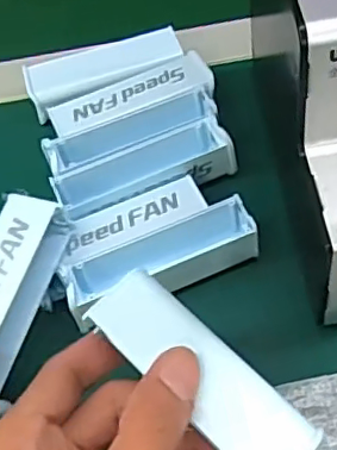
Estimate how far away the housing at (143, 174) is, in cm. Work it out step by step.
Edges: (58, 200), (231, 141)
Actual span ~ 10.4 cm
Span in pixels = sqrt((231 - 58)**2 + (200 - 141)**2) = 183 px
Focal length ~ 670 px
Distance from the camera = focal length * actual span / span in pixels = 670 * 10.4 / 183 = 38.1 cm
